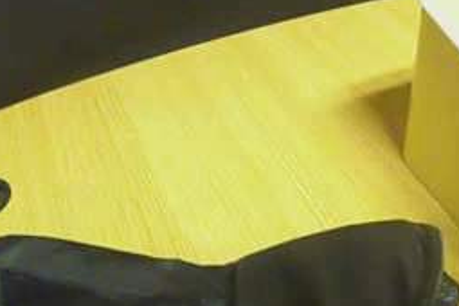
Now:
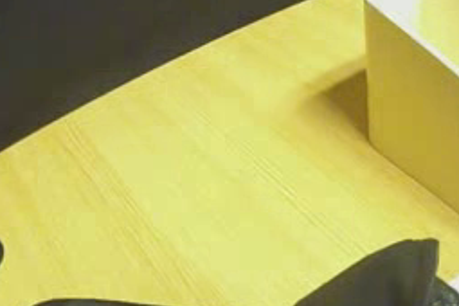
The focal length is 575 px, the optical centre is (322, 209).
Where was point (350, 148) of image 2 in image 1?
[379, 158]
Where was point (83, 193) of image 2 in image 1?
[99, 154]
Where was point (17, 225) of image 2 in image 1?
[29, 173]
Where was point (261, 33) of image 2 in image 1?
[320, 27]
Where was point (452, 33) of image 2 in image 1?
out of view
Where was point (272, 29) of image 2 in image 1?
[332, 26]
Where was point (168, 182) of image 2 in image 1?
[185, 158]
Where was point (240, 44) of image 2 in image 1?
[296, 34]
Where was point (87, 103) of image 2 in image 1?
[128, 67]
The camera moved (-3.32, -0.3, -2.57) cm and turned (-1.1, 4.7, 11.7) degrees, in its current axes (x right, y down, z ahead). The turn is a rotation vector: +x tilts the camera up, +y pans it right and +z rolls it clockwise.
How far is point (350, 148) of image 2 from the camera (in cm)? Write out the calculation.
Match in image 1: (379, 158)
Lens distortion: too large to triangulate
Depth ≈ 57.4 cm
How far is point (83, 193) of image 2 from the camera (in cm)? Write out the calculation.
Match in image 1: (99, 154)
Lens distortion: too large to triangulate
Depth ≈ 54.1 cm
